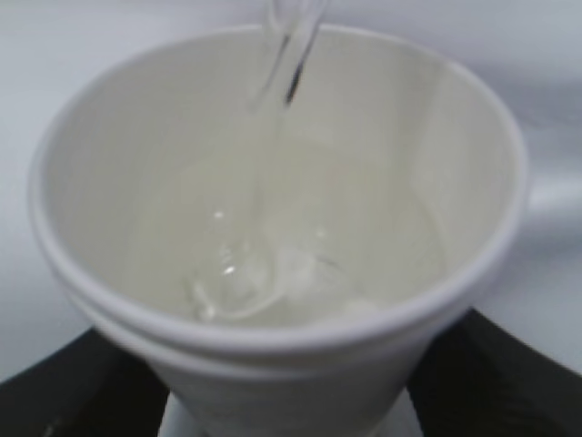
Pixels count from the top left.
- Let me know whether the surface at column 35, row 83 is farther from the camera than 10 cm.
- yes
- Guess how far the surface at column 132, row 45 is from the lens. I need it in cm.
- approximately 26.2 cm
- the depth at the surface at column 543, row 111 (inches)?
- approximately 9.0 in
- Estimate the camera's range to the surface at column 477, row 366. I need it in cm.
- approximately 7.9 cm
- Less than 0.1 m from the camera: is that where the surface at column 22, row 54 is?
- no
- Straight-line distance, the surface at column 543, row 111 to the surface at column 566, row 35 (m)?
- approximately 0.102 m
